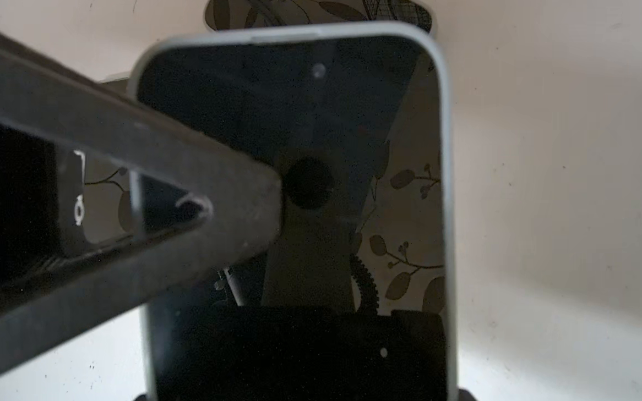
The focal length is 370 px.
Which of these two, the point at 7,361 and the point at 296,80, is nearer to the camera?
the point at 7,361

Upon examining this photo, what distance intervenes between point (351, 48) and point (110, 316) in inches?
2.86

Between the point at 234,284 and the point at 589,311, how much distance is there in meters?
0.17

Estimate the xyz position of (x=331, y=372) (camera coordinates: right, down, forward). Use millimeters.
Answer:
(2, 39, 88)

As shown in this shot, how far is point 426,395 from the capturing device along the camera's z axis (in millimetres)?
89

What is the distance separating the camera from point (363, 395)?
0.291 ft

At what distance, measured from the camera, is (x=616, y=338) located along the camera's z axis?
0.546 ft

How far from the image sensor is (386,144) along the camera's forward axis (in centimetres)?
8.8

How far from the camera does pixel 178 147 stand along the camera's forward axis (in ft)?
0.22

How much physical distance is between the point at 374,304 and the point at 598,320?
0.452ft

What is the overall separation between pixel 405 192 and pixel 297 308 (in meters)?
0.04

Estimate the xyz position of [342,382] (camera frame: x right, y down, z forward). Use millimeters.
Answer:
(5, 41, 89)

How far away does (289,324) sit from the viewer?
8.8cm

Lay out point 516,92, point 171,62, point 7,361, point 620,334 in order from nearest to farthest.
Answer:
point 7,361 < point 171,62 < point 620,334 < point 516,92

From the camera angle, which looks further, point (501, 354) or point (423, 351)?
point (501, 354)

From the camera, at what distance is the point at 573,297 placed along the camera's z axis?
17.3cm

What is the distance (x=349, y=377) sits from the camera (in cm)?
8.9

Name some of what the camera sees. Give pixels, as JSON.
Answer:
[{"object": "black glass-fronted phone", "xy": [296, 398]}]
